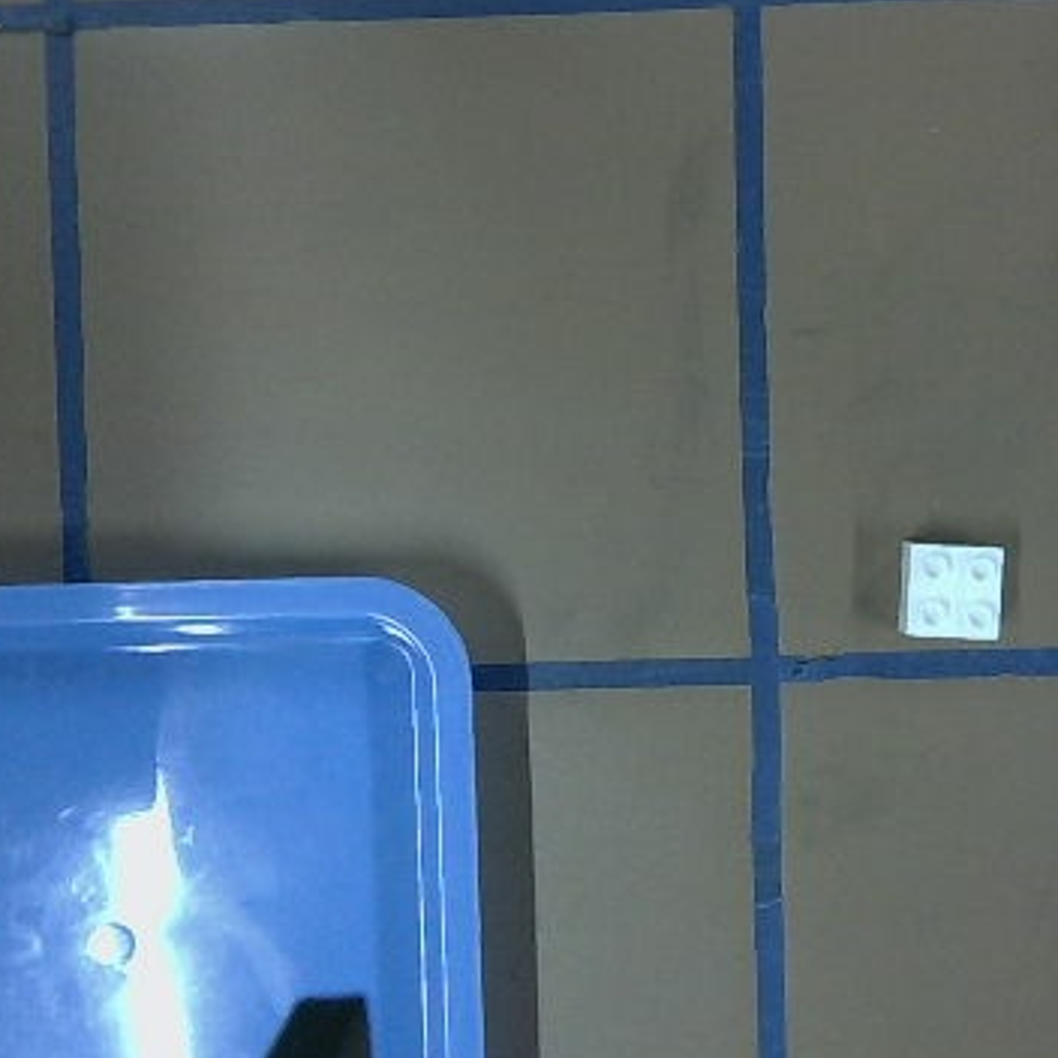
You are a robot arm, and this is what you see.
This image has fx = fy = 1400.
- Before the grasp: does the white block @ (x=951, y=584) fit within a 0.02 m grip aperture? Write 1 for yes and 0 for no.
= 0
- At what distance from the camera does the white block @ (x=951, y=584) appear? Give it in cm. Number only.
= 47.7
